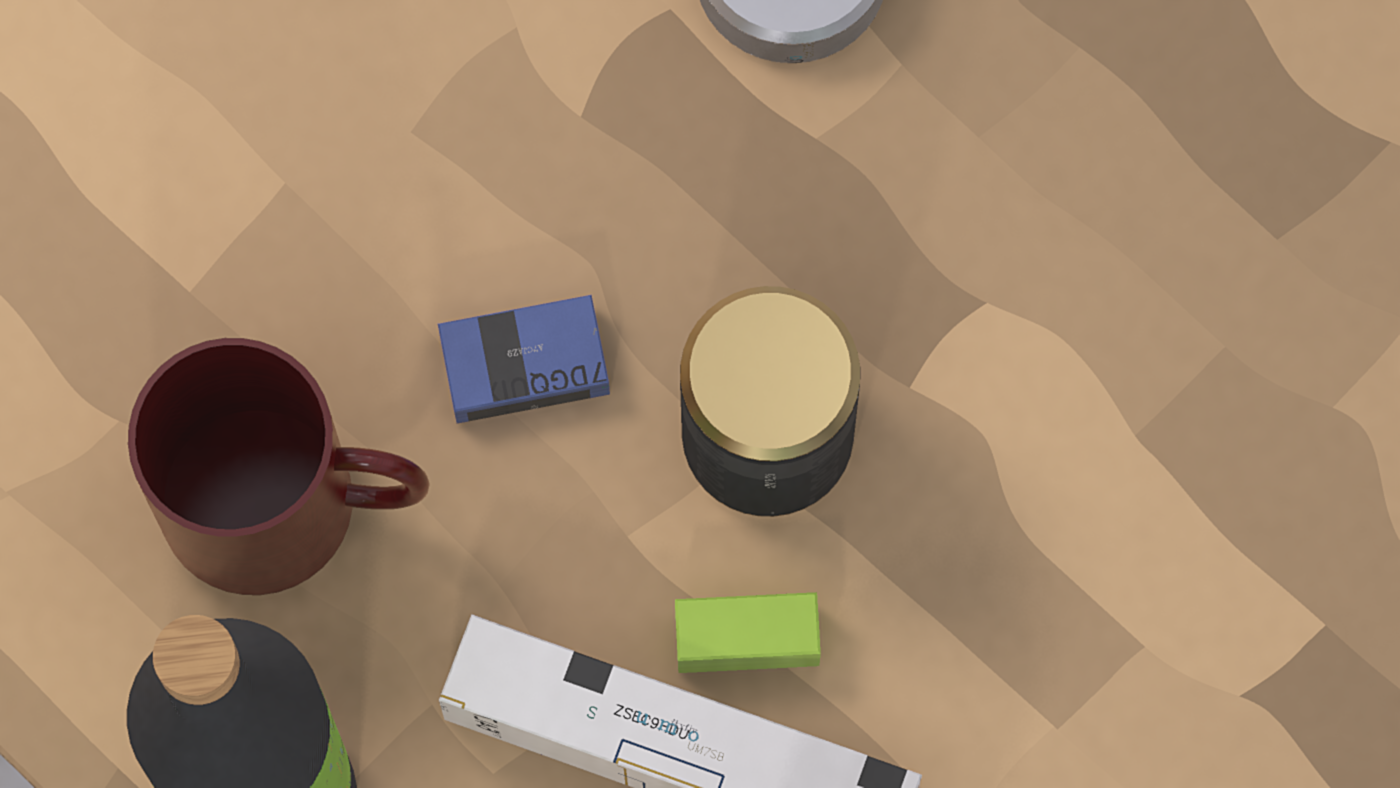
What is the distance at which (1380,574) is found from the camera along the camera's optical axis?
6.896 ft

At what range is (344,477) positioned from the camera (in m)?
2.066

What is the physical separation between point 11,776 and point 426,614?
0.781 metres

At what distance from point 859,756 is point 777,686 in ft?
0.224

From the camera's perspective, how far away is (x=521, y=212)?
7.033ft

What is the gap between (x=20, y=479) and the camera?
211.5cm

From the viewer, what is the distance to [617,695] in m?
2.044

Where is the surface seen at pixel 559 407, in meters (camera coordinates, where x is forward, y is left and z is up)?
(2.122, 0.061, -0.006)

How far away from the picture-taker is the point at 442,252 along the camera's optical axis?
2.139 metres

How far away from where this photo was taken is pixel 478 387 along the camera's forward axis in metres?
2.101

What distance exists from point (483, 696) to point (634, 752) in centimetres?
6.7

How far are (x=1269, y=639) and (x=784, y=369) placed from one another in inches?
9.91

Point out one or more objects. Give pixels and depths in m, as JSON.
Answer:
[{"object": "mug", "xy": [250, 465], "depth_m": 2.112}, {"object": "bottle", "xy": [232, 711], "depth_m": 1.831}]

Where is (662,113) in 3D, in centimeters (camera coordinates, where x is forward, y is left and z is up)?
(215.5, 1.6, 12.3)

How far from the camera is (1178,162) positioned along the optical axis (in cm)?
214.8
